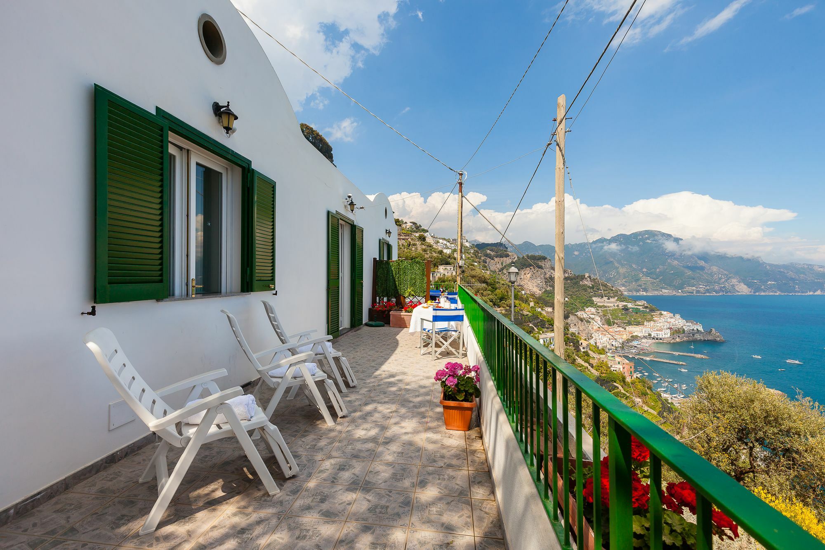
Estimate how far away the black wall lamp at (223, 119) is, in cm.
348.0
